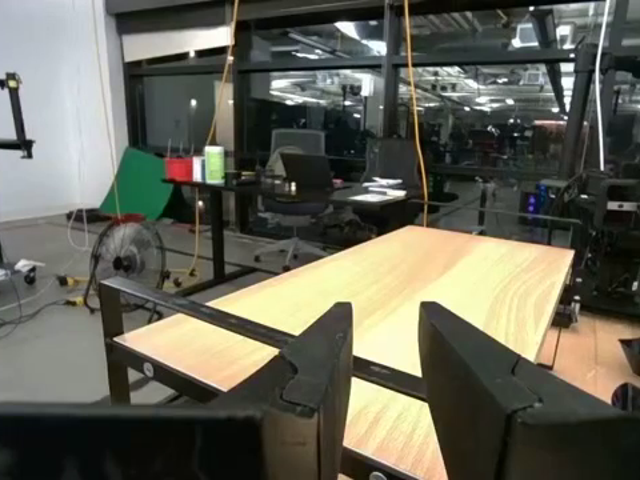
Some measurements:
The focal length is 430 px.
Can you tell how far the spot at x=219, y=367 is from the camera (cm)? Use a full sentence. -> The camera sees the spot at x=219, y=367 at a depth of 38.4 centimeters.
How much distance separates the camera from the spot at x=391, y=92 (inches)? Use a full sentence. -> Seen from the camera, the spot at x=391, y=92 lies at a depth of 138.1 inches.
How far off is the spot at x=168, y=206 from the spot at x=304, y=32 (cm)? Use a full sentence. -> The distance from the spot at x=304, y=32 to the spot at x=168, y=206 is 220.2 centimeters.
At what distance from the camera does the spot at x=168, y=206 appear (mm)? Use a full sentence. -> The depth of the spot at x=168, y=206 is 4597 millimeters.
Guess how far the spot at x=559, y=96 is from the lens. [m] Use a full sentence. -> The z-distance from the camera to the spot at x=559, y=96 is 3.332 meters.
